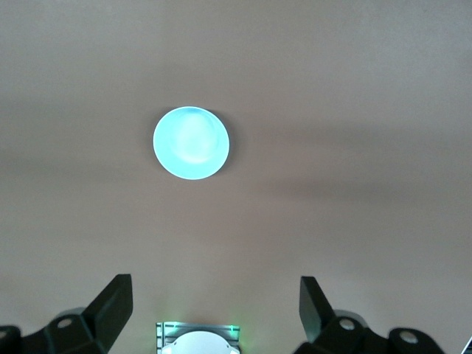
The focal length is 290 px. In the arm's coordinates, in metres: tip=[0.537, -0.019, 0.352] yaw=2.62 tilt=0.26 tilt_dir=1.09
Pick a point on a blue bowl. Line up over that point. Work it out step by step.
Blue bowl: at (190, 140)
Spot straight below the gripper: (226, 143)
Gap right in the picture: about -0.061 m
Gap up in the picture: about -0.002 m
Picture right, in the arm's axes = (cos(yaw), sin(yaw)) = (cos(2.62), sin(2.62)) = (-0.867, 0.498)
Picture up, in the arm's axes = (-sin(yaw), cos(yaw)) = (-0.498, -0.867)
Move = gap right * picture right + gap up * picture up = -0.061 * (-0.867, 0.498) + (-0.002) * (-0.498, -0.867) = (0.054, -0.029) m
New position = tip + move = (0.537, -0.019) + (0.054, -0.029) = (0.591, -0.048) m
Distance to move = sqrt(0.054^2 + (-0.029)^2) = 0.061 m
Already lined up (within 0.02 m)? 0.061 >= 0.02, so no
